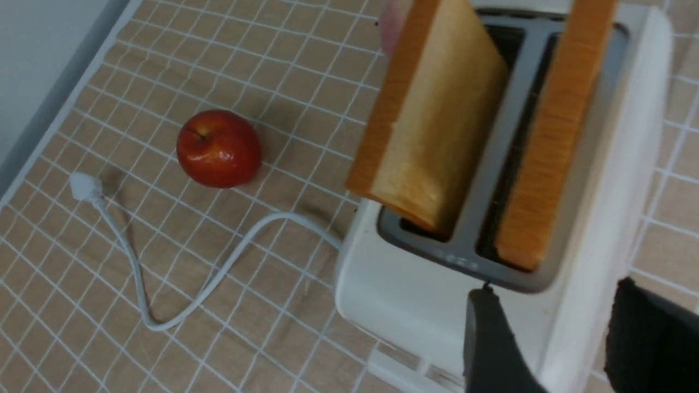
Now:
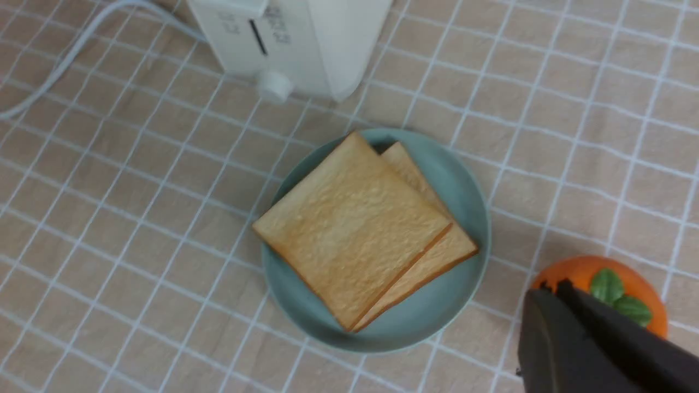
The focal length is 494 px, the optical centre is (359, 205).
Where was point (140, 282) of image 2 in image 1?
out of view
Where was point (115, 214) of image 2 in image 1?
out of view
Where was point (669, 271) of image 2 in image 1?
out of view
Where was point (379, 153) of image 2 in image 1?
out of view
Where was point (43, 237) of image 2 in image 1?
out of view
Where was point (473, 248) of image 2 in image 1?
out of view
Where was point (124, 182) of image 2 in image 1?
out of view
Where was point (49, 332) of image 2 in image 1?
out of view
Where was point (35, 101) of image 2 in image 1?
[191, 316]
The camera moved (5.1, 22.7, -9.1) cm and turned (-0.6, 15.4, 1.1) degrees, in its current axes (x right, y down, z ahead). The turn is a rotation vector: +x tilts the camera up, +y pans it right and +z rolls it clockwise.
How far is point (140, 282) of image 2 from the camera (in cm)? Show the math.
Same point in image 1: out of view, so can't triangulate
Estimated depth ~ 44.4 cm
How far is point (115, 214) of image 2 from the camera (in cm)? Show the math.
Same point in image 1: out of view, so can't triangulate
Estimated depth ~ 47.3 cm
